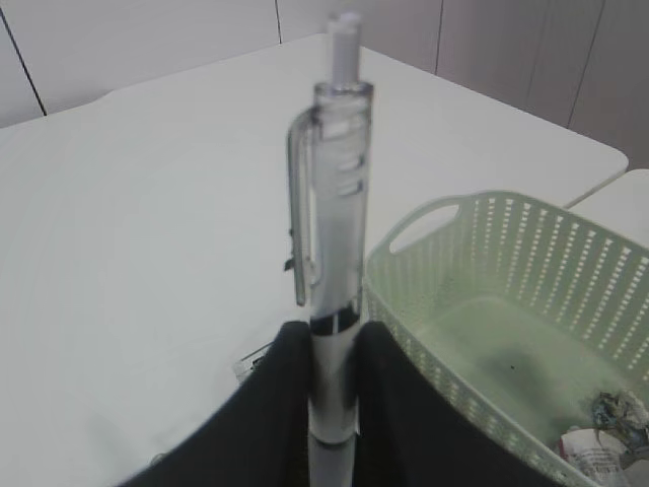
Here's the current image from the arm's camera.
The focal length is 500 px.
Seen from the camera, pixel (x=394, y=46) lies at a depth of 108.7 centimetres.
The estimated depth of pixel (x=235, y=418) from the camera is 7.8 centimetres.
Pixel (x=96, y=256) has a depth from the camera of 46.7 centimetres.
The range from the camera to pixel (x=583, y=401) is 32.9 centimetres.
